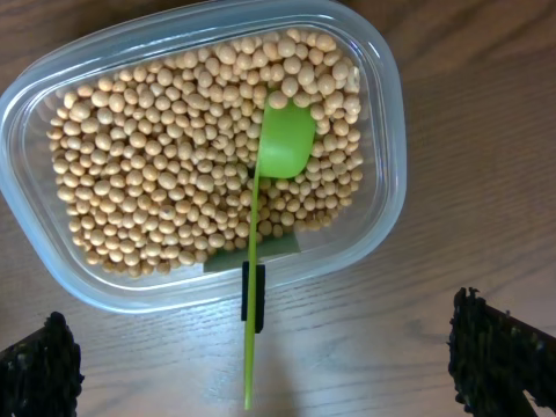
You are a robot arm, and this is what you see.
Relative to the camera, the surface at (496,67) sits at a depth of 218 mm.
The picture puts the surface at (407,360) at a depth of 314 mm.
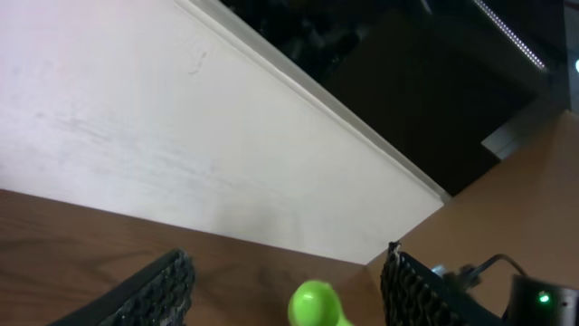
Relative to the camera, the surface at (179,121) sits at a depth of 424 mm.
The picture puts the surface at (160,276) at a depth of 83 mm.
